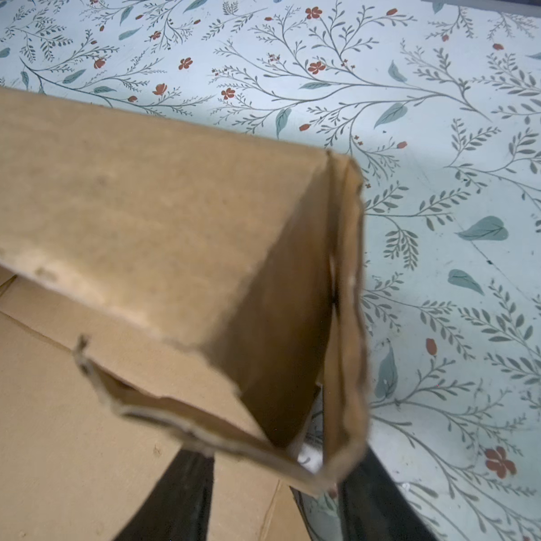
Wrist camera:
(1) What's the horizontal offset of the cardboard at column 25, row 465 from the tool tip in this view (centimetres)?
Solution: It comes to 17.0 cm left.
(2) in gripper frame, up/down to the cardboard at column 25, row 465 (centimetres)?
Solution: Roughly 12.3 cm down.
(3) Distance the end effector must still advance to draw even with the cardboard at column 25, row 465 (centimetres)?
Solution: Around 6.9 cm forward.
